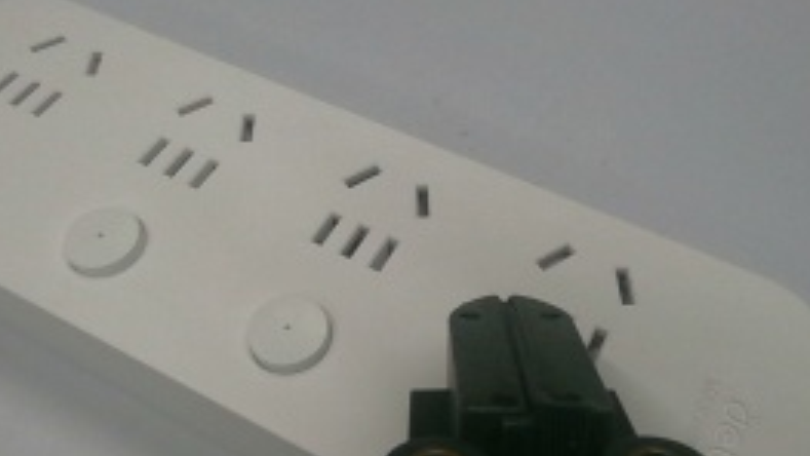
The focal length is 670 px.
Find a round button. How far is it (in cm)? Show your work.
Pixel: (106, 232)
Edges: (66, 243), (143, 243)
Size in pixels = 143 − 66 = 77 px
Real size ≈ 1.5 cm
Depth = focal length × real size ÷ size in pixels = 670 × 1.5 ÷ 77 = 13.1 cm
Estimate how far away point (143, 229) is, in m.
0.127
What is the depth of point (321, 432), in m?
0.108
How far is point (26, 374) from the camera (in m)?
0.147
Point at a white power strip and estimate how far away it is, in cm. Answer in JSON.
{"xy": [220, 232], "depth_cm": 12.7}
